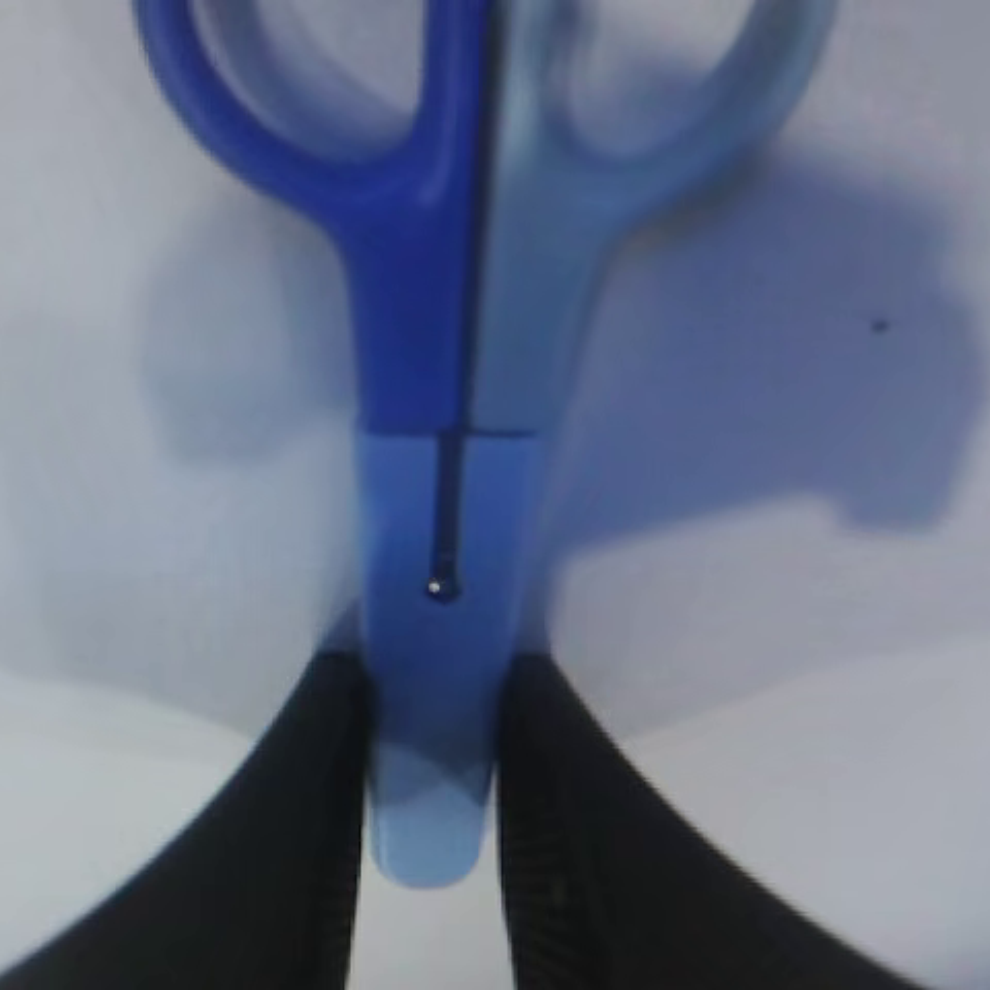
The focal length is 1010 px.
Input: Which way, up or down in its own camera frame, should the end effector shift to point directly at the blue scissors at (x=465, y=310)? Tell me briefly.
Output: Should be up.
